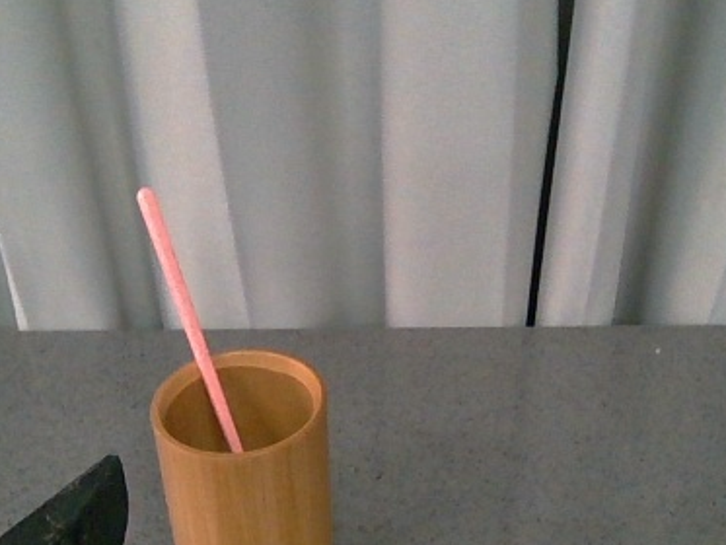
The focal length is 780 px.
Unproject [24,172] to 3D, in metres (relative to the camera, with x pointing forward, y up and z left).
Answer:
(0.588, 0.075, 0.256)

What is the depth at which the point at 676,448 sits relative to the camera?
1.688 ft

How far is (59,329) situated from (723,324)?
22.37 inches

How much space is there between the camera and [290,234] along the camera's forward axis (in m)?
0.627

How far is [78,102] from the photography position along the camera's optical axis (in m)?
0.592

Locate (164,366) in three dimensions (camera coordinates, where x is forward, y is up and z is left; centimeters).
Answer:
(60.4, -7.4, 15.5)

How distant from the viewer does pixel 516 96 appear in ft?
1.834

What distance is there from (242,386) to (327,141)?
0.872 feet

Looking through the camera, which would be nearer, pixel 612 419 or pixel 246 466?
pixel 246 466

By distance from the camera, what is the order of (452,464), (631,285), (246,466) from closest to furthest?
(246,466), (452,464), (631,285)

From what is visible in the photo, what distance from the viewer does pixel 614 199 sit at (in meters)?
0.595

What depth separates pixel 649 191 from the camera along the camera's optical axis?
626 millimetres

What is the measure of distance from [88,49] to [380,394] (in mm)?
336

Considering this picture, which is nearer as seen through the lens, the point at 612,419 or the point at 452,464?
the point at 452,464

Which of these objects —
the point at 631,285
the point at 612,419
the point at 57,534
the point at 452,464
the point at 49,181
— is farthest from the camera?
the point at 631,285

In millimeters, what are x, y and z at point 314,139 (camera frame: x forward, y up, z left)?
(597, 101, 37)

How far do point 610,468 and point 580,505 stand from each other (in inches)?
1.70

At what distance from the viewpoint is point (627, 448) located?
515 mm

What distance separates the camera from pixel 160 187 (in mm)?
610

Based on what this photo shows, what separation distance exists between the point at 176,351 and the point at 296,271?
117 mm

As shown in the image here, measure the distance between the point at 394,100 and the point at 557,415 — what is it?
25.5 centimetres

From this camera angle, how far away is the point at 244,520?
340mm

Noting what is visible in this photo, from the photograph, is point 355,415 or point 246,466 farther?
point 355,415
